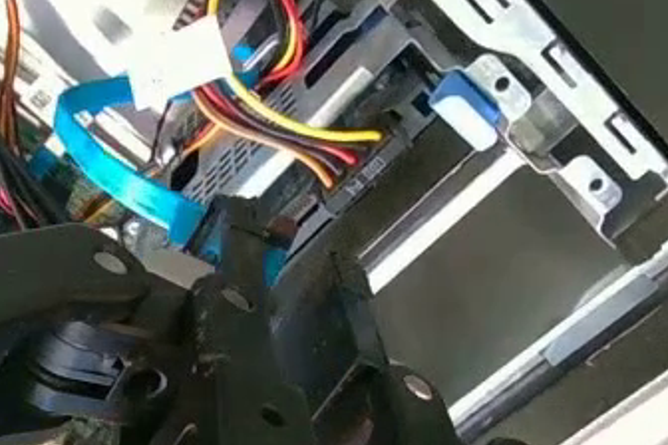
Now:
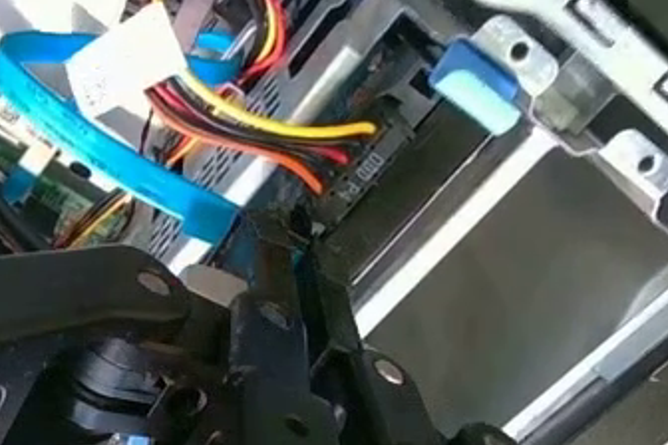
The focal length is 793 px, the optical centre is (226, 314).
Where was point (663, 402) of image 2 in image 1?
[595, 383]
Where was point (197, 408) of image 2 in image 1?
moved
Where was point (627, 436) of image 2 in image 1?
[564, 410]
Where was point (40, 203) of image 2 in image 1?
[55, 181]
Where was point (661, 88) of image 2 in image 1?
[610, 124]
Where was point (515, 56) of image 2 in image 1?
[498, 88]
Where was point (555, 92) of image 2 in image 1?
[528, 120]
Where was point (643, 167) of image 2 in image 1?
[593, 187]
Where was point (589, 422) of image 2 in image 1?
[534, 396]
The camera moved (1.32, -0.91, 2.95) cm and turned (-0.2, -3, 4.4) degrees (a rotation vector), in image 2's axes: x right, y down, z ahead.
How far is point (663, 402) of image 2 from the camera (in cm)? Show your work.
Same point in image 1: (595, 383)
Lens distortion: small
Without the rotation = (595, 383) rotated by (0.2, 3, -4.4) degrees = (651, 351)
Disparity in y = 351 - 402 = -51 px
Pixels from centre = 351 - 314 = 37 px
Depth = (focal length * move down - pixels from centre * move ahead) / disparity = (793 * (-0.91) - 37 * 2.95) / (-51) = (-721.63 - 109.15) / (-51) = -830.78 / (-51) = 16.3 cm
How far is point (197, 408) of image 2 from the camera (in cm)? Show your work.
Same point in image 1: it moved, so can't triangulate
Depth by eye ≈ 10.9 cm
